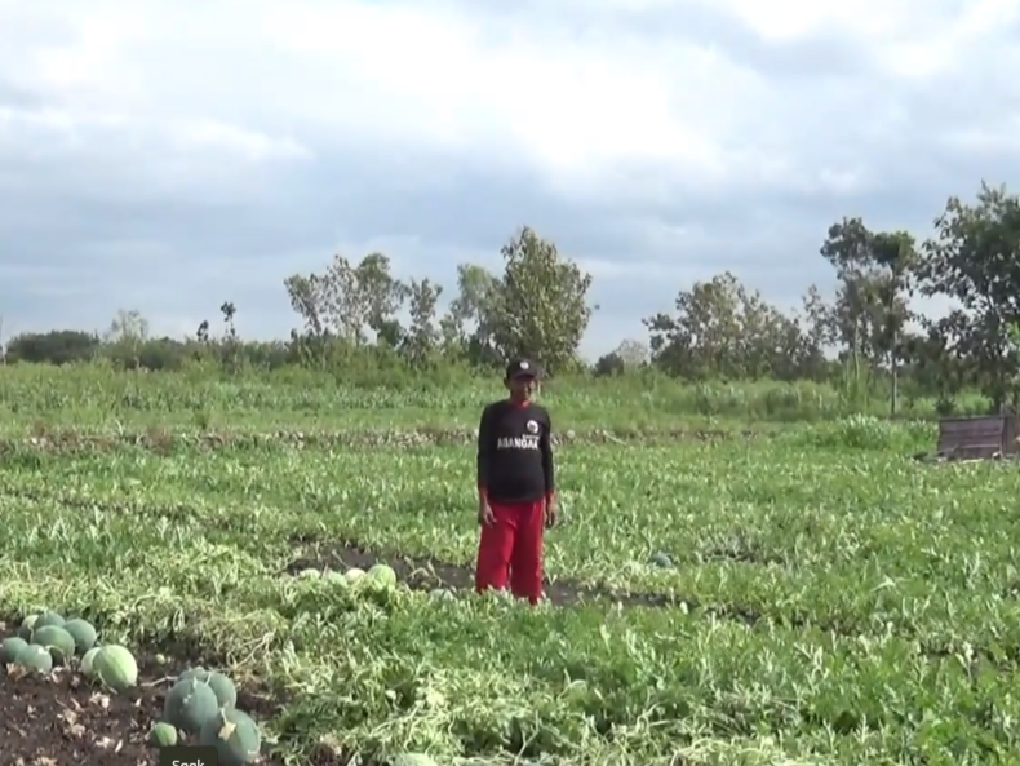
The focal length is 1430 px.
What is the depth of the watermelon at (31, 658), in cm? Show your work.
Opposite edges: (14, 659), (52, 658)
True span ≈ 17.0 cm
Apparent span = √((52 − 14)² + (659 − 658)²) = 38 px
Distance = focal length × true span ÷ apparent span = 1430 × 17.0 ÷ 38 = 639.7 cm
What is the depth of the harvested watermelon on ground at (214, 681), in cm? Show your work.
Opposite edges: (182, 672), (236, 703)
True span ≈ 24.0 cm
Apparent span = √((236 − 182)² + (703 − 672)²) = 62 px
Distance = focal length × true span ÷ apparent span = 1430 × 24.0 ÷ 62 = 553.5 cm
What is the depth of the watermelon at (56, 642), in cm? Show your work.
Opposite edges: (36, 629), (73, 656)
True span ≈ 21.4 cm
Apparent span = √((73 − 36)² + (656 − 629)²) = 46 px
Distance = focal length × true span ÷ apparent span = 1430 × 21.4 ÷ 46 = 665.3 cm
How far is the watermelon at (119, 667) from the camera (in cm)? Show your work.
Opposite edges: (116, 644), (116, 690)
True span ≈ 19.8 cm
Apparent span = 690 − 644 = 46 px
Distance = focal length × true span ÷ apparent span = 1430 × 19.8 ÷ 46 = 615.5 cm
